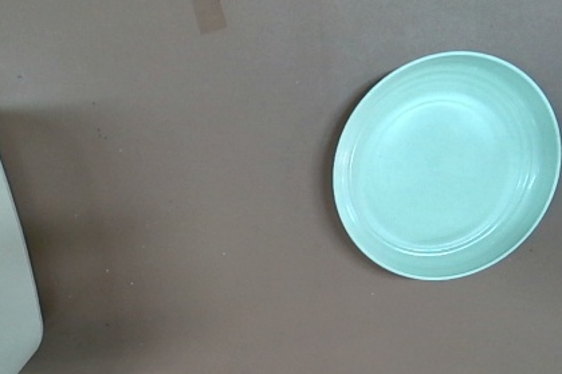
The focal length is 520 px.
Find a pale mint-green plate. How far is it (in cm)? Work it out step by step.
Position in the image: (450, 150)
Edges: (446, 52), (446, 278)
Apparent span = 278 − 52 = 226 px
Real span ≈ 19.9 cm
Distance = focal length × real span / apparent span = 520 × 19.9 / 226 = 45.8 cm
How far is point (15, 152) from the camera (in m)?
0.478
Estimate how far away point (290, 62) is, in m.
0.454
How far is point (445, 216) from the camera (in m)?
0.482
